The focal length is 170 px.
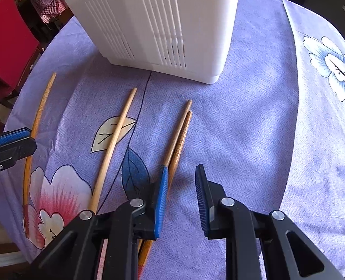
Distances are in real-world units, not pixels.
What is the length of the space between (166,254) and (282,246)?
10.4 cm

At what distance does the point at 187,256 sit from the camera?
0.12 meters

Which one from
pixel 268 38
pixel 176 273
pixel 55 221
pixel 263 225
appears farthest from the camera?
pixel 268 38

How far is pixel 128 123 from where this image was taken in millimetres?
154

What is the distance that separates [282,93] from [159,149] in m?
0.14

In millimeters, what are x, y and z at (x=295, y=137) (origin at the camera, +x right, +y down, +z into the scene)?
(115, -1, 126)

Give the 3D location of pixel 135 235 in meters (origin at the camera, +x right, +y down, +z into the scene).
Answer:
(-0.018, 0.045, 0.068)

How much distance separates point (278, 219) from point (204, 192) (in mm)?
44

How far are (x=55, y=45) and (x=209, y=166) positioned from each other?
345 millimetres

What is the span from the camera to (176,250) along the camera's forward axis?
0.392ft

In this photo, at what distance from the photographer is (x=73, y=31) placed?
22.8cm

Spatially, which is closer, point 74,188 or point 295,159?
point 295,159

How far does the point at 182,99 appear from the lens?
0.15 m

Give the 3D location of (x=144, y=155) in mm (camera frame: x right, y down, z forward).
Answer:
(-25, 13, 144)

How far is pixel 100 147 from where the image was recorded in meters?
0.15

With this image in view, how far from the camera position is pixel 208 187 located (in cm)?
9.4

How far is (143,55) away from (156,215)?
0.438 ft

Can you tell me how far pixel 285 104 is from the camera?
135 millimetres

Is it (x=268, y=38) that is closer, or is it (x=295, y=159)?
(x=295, y=159)

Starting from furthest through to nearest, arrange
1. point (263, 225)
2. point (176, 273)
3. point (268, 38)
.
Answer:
point (268, 38), point (176, 273), point (263, 225)

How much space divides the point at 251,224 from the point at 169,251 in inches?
3.53

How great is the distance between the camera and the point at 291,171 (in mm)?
119
